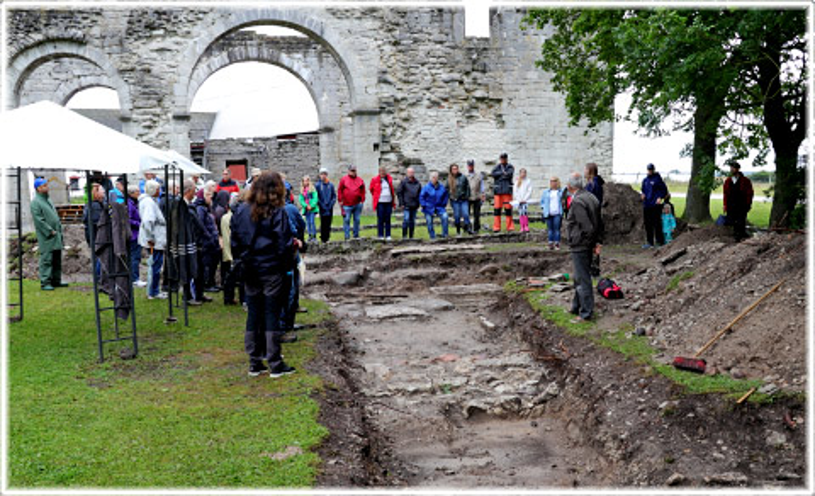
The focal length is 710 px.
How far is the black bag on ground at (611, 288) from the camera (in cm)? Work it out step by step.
Edge pixels: (596, 289), (621, 289)
True span ≈ 34.6 cm
Apparent span = 621 - 596 = 25 px
Depth = focal length * true span / apparent span = 710 * 34.6 / 25 = 982.6 cm
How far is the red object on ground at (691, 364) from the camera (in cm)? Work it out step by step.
Edge pixels: (672, 361), (706, 366)
True span ≈ 31.1 cm
Apparent span = sqrt((706 - 672)^2 + (366 - 361)^2) = 34 px
Depth = focal length * true span / apparent span = 710 * 31.1 / 34 = 649.4 cm
